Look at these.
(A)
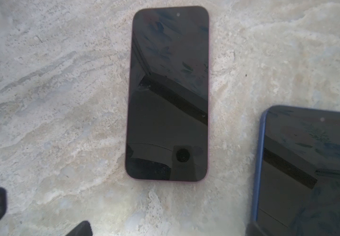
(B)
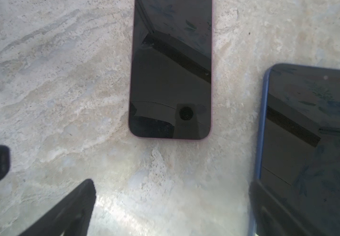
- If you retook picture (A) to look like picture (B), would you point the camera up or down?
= down
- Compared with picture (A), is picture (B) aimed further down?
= yes
